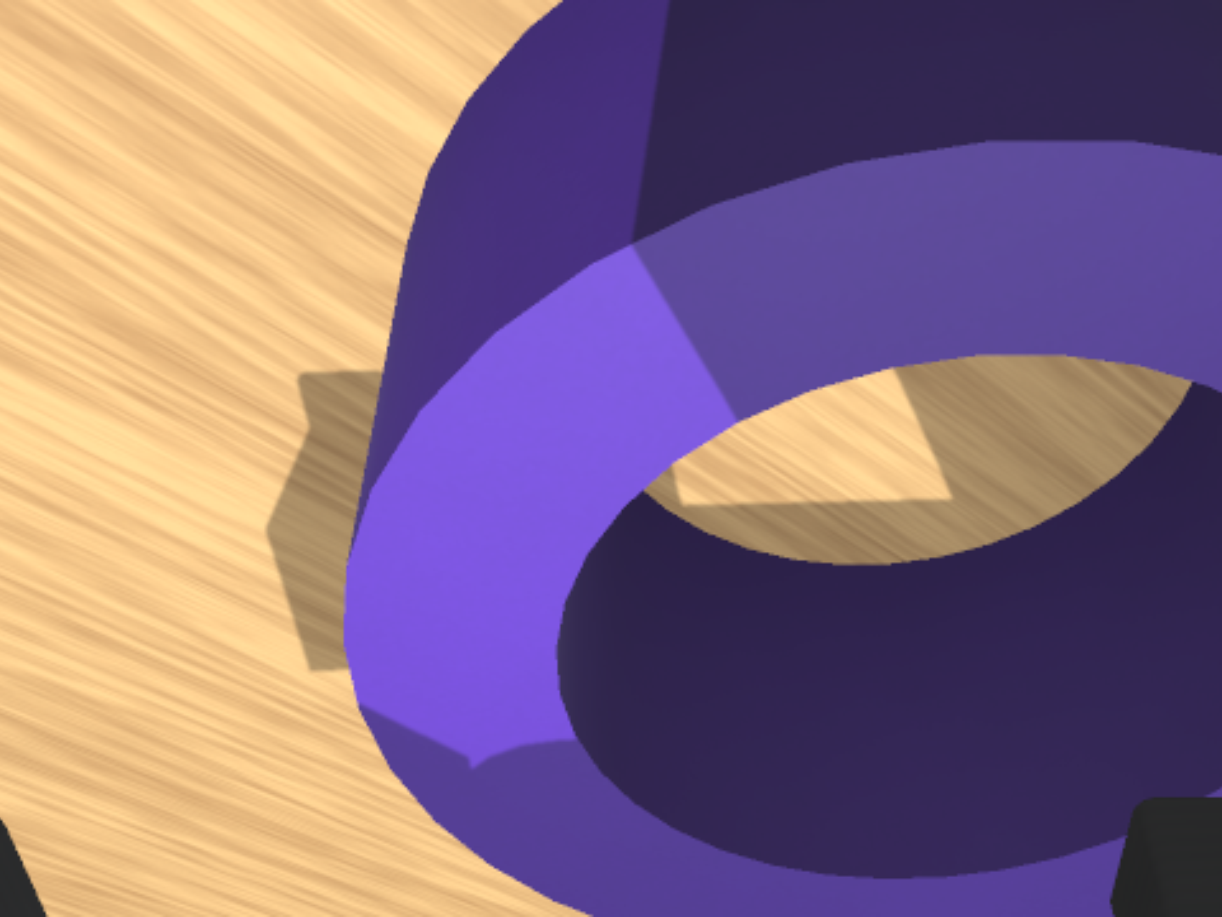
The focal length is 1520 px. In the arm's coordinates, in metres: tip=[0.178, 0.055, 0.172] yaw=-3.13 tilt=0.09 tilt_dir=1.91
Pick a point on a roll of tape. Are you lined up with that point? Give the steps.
Roll of tape: pixel (877, 233)
Going straight down, the gripper lands at: (595, 251)
Offset right in the image ≈ 0.022 m
Offset up in the image ≈ 0.035 m
Image right, in the arm's axes = (cos(yaw), sin(yaw)) = (cos(-3.13), sin(-3.13)) = (-1.000, -0.012)
Image up, in the arm's axes = (-sin(yaw), cos(yaw)) = (0.012, -1.000)
Move = offset right * image right + offset up * image up = 0.022 * (-1.000, -0.012) + 0.035 * (0.012, -1.000) = (-0.022, -0.035) m
Goal = tip + move = (0.178, 0.055) + (-0.022, -0.035) = (0.156, 0.020) m
Distance to move = sqrt((-0.022)^2 + (-0.035)^2) = 0.041 m
Lined up (within 0.02 m)? 0.041 >= 0.02, so no
